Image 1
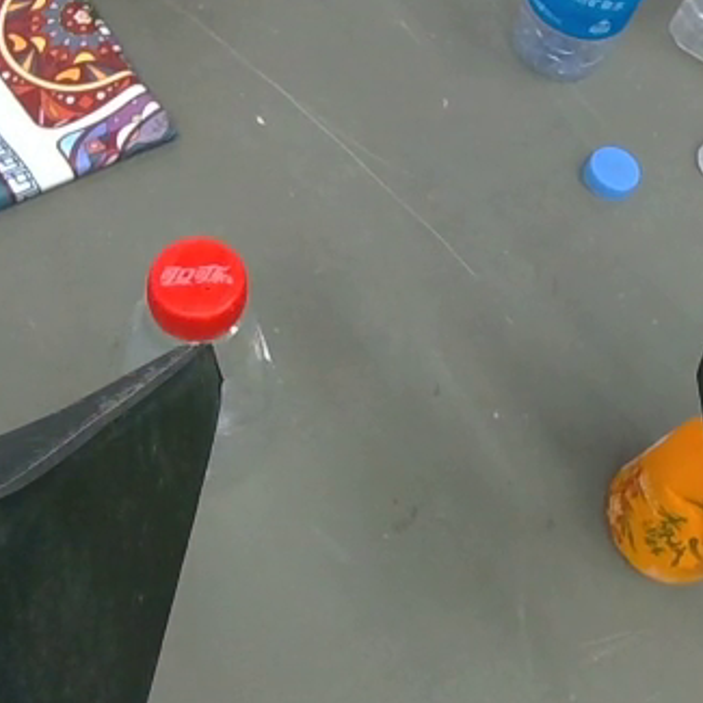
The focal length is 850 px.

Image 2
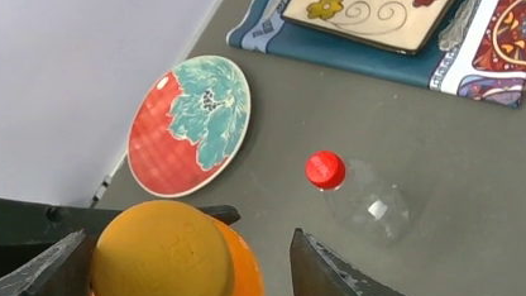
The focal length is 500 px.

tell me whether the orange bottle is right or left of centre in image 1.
Right.
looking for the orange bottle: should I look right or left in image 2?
Left.
